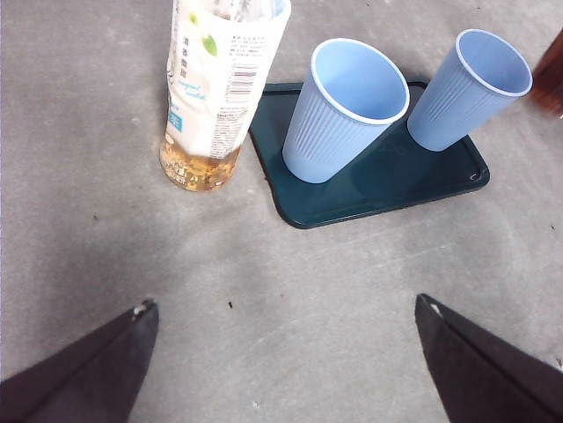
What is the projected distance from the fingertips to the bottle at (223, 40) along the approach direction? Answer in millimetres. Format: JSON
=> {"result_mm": 129}
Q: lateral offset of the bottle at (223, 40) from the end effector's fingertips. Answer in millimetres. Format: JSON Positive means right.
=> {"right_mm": -36}
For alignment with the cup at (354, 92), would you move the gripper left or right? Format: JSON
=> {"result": "right"}
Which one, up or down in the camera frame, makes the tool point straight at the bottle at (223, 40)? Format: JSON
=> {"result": "up"}
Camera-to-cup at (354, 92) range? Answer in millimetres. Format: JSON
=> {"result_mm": 356}
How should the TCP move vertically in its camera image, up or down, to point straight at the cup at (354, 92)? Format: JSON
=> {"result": "up"}
